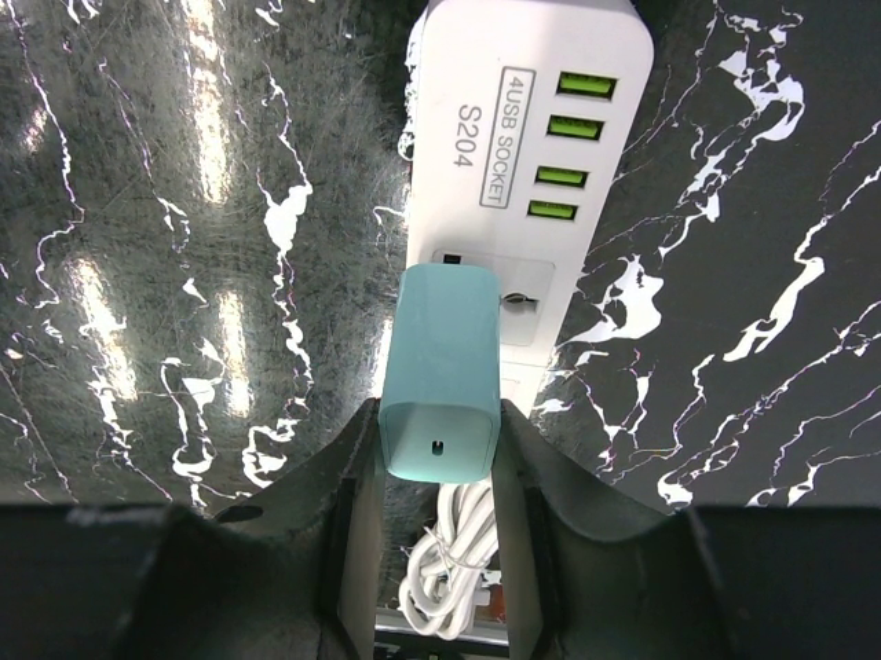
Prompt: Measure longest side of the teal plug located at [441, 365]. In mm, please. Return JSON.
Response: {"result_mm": 56}

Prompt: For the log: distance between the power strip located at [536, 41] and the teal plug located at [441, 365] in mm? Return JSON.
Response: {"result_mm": 72}

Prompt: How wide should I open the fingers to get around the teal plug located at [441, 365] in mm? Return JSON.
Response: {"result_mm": 26}

